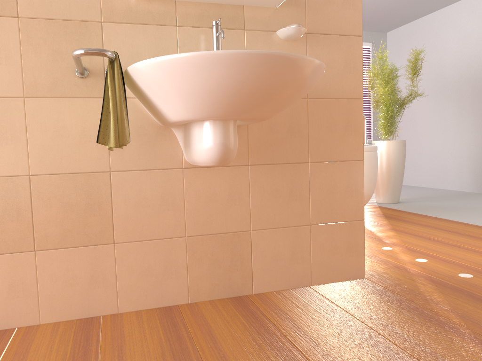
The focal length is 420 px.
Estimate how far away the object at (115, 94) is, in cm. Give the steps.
Edges: (117, 53), (104, 145)
Actual span ≈ 30.4 cm
Span in pixels = √((117 - 104)² + (145 - 53)²) = 93 px
Depth = focal length × actual span / span in pixels = 420 × 30.4 / 93 = 137.3 cm
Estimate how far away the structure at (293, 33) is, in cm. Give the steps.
Edges: (280, 37), (304, 27)
Actual span ≈ 10.6 cm
Span in pixels = √((304 - 280)² + (37 - 27)²) = 26 px
Depth = focal length × actual span / span in pixels = 420 × 10.6 / 26 = 171.2 cm
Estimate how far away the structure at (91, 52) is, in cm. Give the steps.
Edges: (72, 57), (115, 57)
Actual span ≈ 13.8 cm
Span in pixels = 115 - 72 = 43 px
Depth = focal length × actual span / span in pixels = 420 × 13.8 / 43 = 134.8 cm
